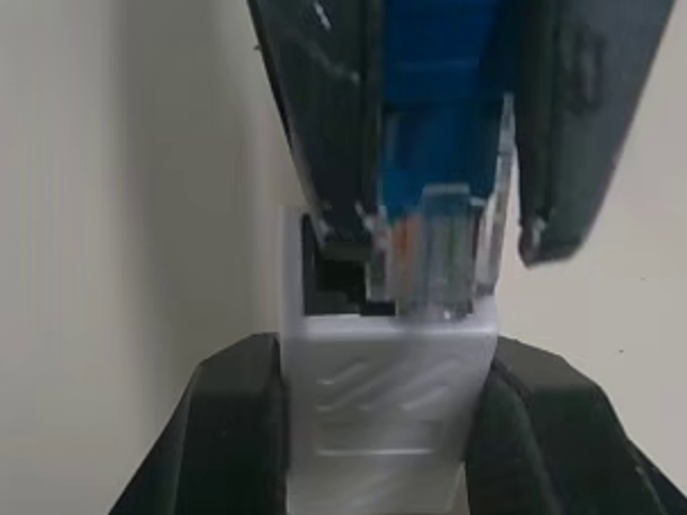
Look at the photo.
**Question:** Distance from camera: which is greater, the small white plastic coupler block located at (389, 412) or the point at (177, 12)?
**Answer:** the point at (177, 12)

**Question:** Need depth of the point at (410, 95) from the camera.
**Answer:** approx. 6.5 centimeters

**Question:** Need depth of the point at (482, 421) from the camera.
**Answer:** approx. 8.6 centimeters

